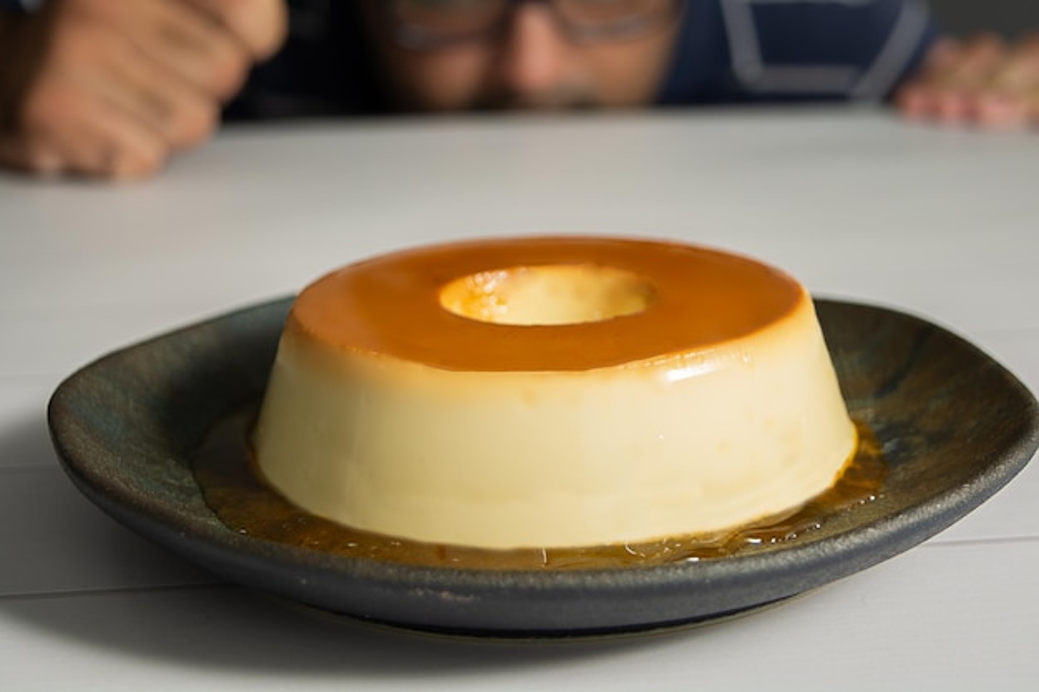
What's the span of the pudding dessert at (551,392) along its longest direction? Answer in centimetres. Just the number.
Answer: 17.3
depth from camera for the pudding dessert at (551,392)
Answer in centimetres. Just the number.
Answer: 64.9
